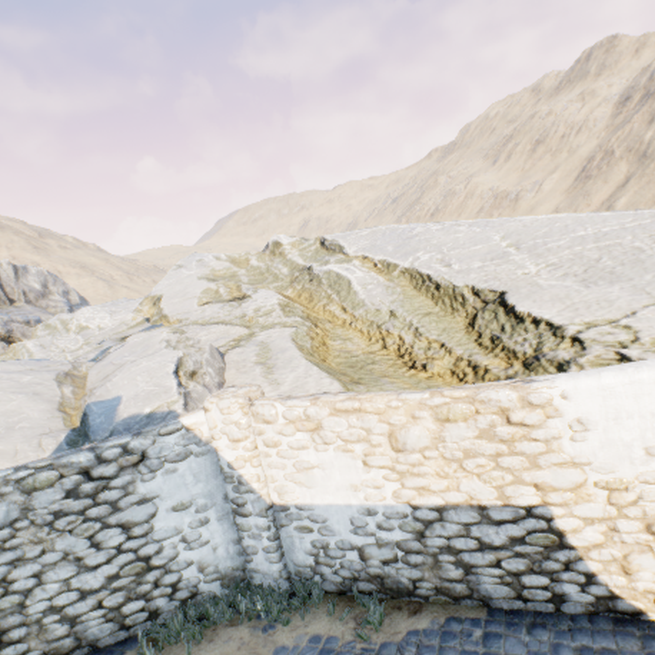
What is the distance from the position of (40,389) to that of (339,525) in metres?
7.12

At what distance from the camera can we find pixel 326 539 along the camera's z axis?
654cm

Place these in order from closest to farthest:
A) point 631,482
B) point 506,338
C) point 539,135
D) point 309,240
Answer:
1. point 631,482
2. point 506,338
3. point 309,240
4. point 539,135

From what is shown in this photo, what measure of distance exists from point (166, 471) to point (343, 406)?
290 cm

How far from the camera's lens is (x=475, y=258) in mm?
10501

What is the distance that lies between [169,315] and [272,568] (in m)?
9.90

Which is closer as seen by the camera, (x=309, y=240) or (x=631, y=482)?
(x=631, y=482)

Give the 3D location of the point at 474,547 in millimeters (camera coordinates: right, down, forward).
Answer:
(1886, 2826, 5693)

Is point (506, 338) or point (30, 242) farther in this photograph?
point (30, 242)

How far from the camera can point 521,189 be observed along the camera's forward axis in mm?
60311

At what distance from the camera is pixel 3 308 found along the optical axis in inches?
1028

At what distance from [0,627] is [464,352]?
852 centimetres

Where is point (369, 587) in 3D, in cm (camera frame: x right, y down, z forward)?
(61, 375, 642)

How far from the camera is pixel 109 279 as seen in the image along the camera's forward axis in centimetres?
6571

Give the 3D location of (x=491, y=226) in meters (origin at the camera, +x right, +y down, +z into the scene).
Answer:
(4.12, -2.50, 11.48)

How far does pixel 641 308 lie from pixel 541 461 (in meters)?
3.83

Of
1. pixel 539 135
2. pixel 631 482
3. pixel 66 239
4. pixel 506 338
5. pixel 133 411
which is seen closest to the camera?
pixel 631 482

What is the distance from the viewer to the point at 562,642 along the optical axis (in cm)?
502

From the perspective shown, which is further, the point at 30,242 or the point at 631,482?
the point at 30,242

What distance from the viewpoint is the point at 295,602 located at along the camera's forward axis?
653 centimetres

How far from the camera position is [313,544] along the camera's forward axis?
21.8ft

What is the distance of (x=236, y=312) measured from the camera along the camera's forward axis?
13.1 metres

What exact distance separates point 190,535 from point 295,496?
5.84ft
